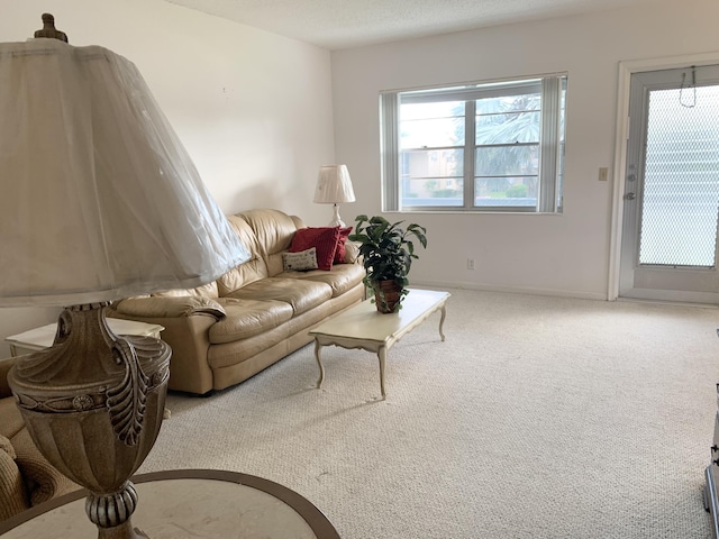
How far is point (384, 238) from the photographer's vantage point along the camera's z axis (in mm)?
3195

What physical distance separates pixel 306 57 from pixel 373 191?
157 cm

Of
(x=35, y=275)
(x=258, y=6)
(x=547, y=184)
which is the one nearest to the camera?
(x=35, y=275)

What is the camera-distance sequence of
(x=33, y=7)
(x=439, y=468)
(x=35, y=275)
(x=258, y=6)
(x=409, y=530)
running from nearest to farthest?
(x=35, y=275) < (x=409, y=530) < (x=439, y=468) < (x=33, y=7) < (x=258, y=6)

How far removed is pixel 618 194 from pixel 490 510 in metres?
3.58

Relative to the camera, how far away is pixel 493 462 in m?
2.32

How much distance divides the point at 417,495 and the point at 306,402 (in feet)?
3.37

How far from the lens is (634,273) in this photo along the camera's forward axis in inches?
187

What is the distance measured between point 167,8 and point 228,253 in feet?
12.3

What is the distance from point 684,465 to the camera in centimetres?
224

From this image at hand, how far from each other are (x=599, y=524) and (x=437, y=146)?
4.27 meters

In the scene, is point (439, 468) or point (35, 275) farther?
point (439, 468)

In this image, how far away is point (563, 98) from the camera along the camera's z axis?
15.8 ft

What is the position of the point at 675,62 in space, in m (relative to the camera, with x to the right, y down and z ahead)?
(2.61, -1.71, 4.29)

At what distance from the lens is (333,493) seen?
7.04 feet

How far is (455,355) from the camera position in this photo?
3.60 metres

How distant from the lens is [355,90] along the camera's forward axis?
573 cm

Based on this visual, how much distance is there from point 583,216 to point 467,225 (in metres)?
1.10

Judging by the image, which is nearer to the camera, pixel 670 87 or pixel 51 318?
pixel 51 318

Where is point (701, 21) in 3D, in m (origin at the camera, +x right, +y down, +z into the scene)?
(2.75, -1.99, 4.18)

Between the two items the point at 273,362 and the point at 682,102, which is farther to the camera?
the point at 682,102

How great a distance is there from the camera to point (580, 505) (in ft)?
6.61

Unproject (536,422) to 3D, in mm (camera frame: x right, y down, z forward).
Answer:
(906, 785, 2660)
